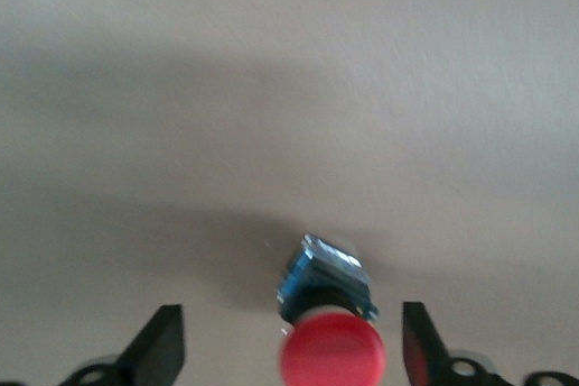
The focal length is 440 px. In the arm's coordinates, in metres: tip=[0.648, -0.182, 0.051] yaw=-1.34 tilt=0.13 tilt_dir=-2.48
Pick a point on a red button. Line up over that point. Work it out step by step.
Red button: at (334, 351)
Where the gripper would land: (294, 318)
Error right in the image ≈ 0.014 m
Error up in the image ≈ -0.003 m
Image right, in the arm's axes = (cos(yaw), sin(yaw)) = (cos(-1.34), sin(-1.34)) = (0.229, -0.973)
Image up, in the arm's axes = (-sin(yaw), cos(yaw)) = (0.973, 0.229)
Move = error right · image right + error up · image up = 0.014 · (0.229, -0.973) + (-0.003) · (0.973, 0.229) = (0.000, -0.014) m
New position = tip + move = (0.648, -0.182) + (0.000, -0.014) = (0.648, -0.196) m
Length of the move = √(0.000² + (-0.014)²) = 0.014 m
Lined up before the move (within 0.02 m)? 0.014 < 0.02, so yes
